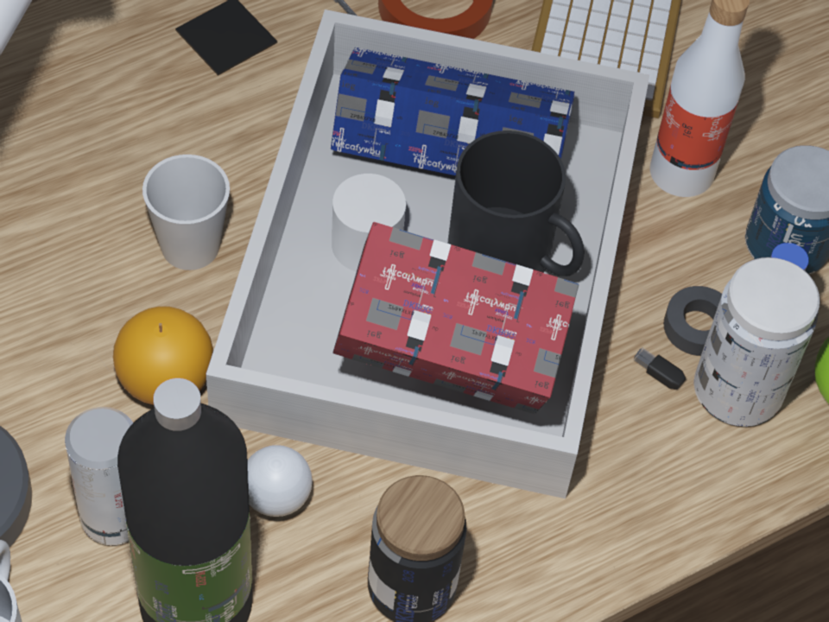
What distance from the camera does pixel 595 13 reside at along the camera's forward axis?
1.823 metres

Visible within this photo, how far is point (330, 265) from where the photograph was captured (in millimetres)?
1662

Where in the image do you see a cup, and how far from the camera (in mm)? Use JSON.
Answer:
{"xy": [186, 200], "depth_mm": 1656}

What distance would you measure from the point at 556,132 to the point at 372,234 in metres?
0.241

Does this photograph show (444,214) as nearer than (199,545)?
No

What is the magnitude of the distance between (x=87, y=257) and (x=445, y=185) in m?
0.325

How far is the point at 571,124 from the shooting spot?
5.788 ft

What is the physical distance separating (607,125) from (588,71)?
72 millimetres

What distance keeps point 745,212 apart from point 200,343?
0.521 metres

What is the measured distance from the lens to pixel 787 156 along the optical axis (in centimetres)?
163.2

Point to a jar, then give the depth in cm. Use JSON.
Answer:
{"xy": [416, 549], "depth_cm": 138.0}

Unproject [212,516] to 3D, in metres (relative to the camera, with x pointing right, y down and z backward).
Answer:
(-0.136, 0.138, -1.281)

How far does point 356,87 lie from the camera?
166.3cm

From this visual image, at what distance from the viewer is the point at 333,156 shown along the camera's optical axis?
68.04 inches

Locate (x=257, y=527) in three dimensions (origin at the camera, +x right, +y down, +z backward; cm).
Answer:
(-12.6, 17.3, -152.3)

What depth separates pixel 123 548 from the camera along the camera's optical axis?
150.6cm

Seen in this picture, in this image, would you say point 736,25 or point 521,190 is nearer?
point 736,25

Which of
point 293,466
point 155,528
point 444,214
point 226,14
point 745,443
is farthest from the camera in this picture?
point 226,14

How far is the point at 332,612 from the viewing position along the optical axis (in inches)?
58.50
